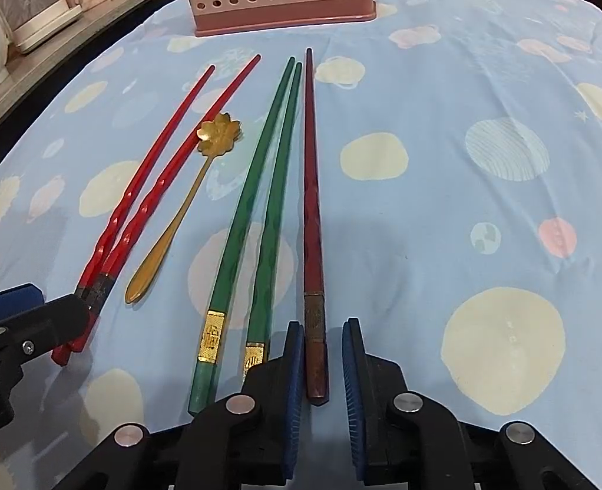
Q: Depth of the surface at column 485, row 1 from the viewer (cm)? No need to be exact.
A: Roughly 30 centimetres
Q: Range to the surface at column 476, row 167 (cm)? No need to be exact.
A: Roughly 16 centimetres
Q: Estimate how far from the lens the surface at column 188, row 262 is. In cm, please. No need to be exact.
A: Roughly 16 centimetres
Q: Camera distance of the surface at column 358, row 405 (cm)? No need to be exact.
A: Roughly 8 centimetres
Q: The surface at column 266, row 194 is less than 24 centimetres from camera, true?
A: Yes
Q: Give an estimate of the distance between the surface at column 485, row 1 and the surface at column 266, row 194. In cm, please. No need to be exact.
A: Roughly 35 centimetres
